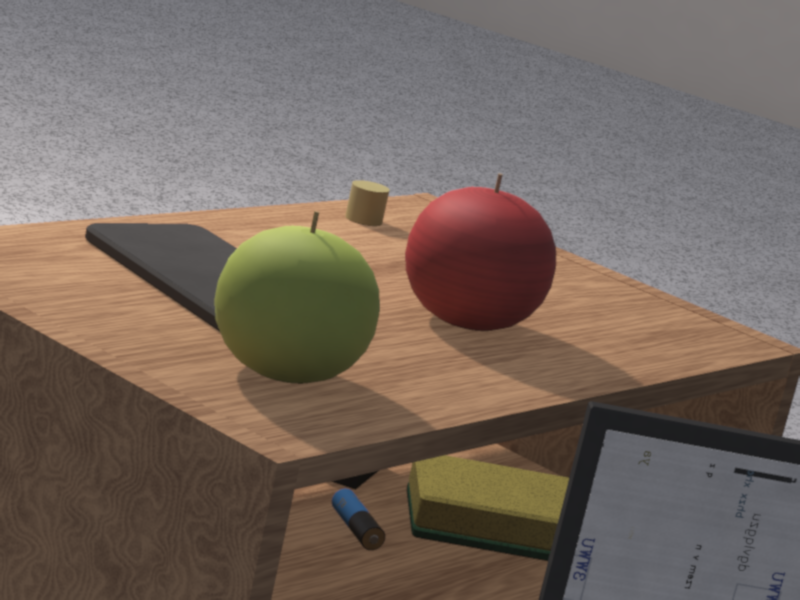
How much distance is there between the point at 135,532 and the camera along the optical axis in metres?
0.917

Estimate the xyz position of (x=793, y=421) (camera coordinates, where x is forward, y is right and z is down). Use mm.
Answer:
(2441, 465, 144)

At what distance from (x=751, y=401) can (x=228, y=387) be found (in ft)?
1.284

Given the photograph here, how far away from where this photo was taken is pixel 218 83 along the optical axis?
11.768 feet

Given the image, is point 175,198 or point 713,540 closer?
point 713,540

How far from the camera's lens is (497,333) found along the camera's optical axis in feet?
3.605

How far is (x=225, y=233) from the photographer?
1.172 metres

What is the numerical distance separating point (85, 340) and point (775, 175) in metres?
3.040

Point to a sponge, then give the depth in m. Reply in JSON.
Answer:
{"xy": [485, 506], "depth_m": 1.151}

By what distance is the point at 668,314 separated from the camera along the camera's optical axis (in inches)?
47.52

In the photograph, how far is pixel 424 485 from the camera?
1161 millimetres

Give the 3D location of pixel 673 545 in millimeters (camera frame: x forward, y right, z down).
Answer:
(902, 119, 107)

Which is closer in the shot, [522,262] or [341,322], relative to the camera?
[341,322]

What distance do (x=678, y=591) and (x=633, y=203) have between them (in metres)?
2.499

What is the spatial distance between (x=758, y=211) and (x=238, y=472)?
274.6cm

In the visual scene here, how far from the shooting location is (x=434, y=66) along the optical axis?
4.195m

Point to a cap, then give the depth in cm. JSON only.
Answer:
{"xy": [367, 203], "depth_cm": 125.0}

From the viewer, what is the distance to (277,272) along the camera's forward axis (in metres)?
0.919

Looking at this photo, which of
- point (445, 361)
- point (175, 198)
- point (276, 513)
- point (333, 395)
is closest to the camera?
point (276, 513)
